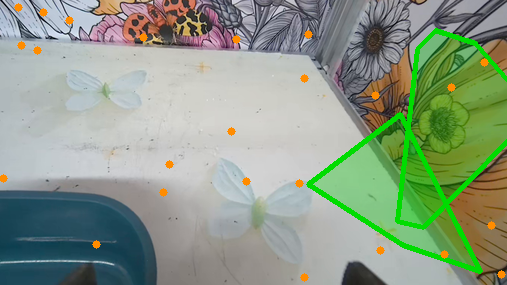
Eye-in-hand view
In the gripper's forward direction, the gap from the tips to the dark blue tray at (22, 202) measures 58 millimetres.
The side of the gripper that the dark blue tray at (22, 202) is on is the left.
